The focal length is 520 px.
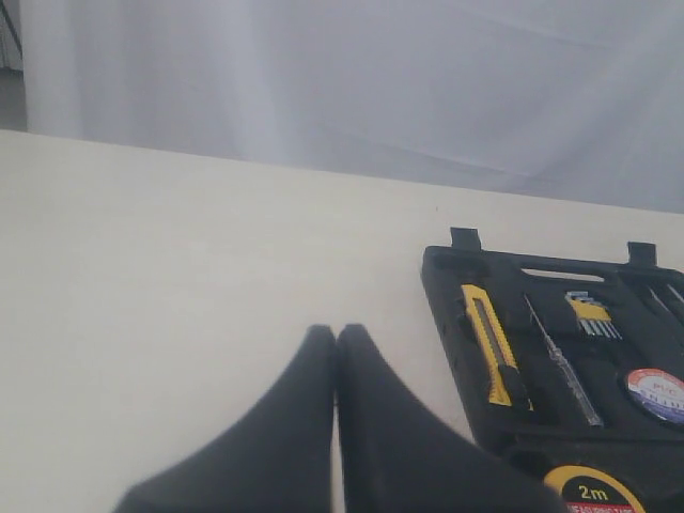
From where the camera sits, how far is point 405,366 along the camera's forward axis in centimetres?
39.3

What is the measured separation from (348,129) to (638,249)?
0.639 metres

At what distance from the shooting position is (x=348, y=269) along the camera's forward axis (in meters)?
0.489

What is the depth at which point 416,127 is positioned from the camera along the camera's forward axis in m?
1.103

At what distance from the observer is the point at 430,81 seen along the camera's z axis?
1.059 meters

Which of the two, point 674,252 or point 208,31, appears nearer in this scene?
point 674,252

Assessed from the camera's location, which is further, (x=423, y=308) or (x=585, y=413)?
(x=423, y=308)

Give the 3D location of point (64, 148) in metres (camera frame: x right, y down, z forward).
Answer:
(-0.318, -0.098, 0.614)

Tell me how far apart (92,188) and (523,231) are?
0.473 metres

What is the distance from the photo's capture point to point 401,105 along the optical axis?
107.4 cm

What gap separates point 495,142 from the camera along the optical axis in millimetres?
1138

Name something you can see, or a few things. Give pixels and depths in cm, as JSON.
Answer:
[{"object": "yellow tape measure", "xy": [590, 491], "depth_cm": 28.9}, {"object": "yellow-black utility knife", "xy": [488, 343], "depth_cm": 38.6}, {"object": "small tape roll", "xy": [653, 394], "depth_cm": 36.2}]

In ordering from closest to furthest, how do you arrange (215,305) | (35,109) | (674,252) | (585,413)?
(585,413) < (215,305) < (674,252) < (35,109)

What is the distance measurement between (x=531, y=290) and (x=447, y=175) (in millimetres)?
723

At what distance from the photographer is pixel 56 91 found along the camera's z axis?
90.6 cm

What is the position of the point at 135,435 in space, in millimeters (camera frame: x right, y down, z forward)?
(-118, 117, 307)

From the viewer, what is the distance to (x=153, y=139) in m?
1.010

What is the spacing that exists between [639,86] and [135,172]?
1.012m
